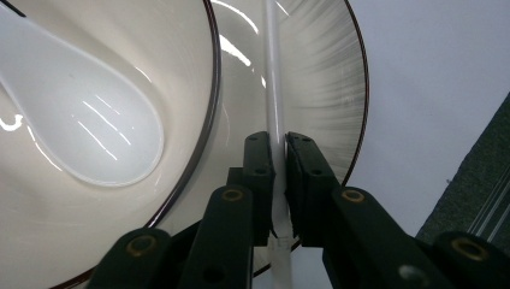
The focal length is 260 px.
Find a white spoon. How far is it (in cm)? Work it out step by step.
Location: (94, 123)
Edge pixels: (41, 143), (95, 57)
Size in pixels = √((95 − 41)² + (143 − 57)²) = 102 px
Real size ≈ 4.2 cm
Distance from the camera = focal length × real size ÷ size in pixels = 260 × 4.2 ÷ 102 = 10.7 cm
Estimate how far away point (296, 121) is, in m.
0.13
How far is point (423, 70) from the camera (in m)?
0.15
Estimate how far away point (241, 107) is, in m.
0.13
